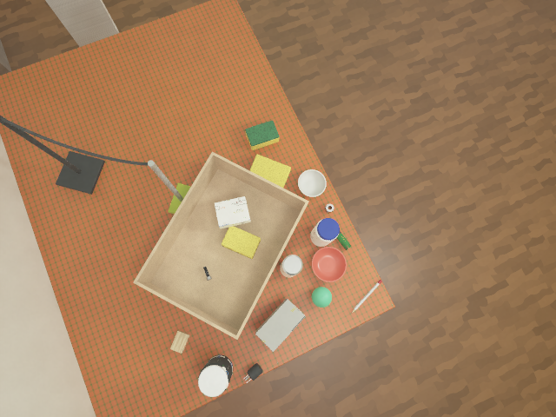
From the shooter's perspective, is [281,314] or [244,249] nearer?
[281,314]

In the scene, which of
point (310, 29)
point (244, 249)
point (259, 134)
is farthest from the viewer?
point (310, 29)

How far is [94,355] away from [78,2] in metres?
1.588

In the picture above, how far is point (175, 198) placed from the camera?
1096 mm

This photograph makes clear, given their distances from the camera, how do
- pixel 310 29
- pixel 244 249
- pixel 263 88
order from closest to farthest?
pixel 244 249 < pixel 263 88 < pixel 310 29

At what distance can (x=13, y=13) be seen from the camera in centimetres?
208.6

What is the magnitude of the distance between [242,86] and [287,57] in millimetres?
1018

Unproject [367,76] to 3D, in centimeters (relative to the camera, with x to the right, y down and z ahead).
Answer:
(50.8, -74.3, 209.4)

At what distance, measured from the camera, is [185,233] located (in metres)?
1.087

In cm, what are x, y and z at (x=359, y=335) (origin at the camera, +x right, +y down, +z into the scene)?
(39.0, 61.1, 177.9)

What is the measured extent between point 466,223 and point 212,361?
155.3cm

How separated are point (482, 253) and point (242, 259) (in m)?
1.412

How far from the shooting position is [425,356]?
5.810 ft

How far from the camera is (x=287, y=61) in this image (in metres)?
2.094

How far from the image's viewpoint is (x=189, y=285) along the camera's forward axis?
105.4 cm

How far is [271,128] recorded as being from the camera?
1.133 m

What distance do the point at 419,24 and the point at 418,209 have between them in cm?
112.4

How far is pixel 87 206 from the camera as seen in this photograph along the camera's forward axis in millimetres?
1095

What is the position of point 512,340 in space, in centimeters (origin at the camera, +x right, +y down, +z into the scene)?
(114.0, 64.1, 180.6)

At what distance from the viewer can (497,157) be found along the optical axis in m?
2.018

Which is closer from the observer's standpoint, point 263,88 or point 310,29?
point 263,88

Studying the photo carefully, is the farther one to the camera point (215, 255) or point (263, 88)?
point (263, 88)

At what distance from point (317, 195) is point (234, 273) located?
1.098 ft
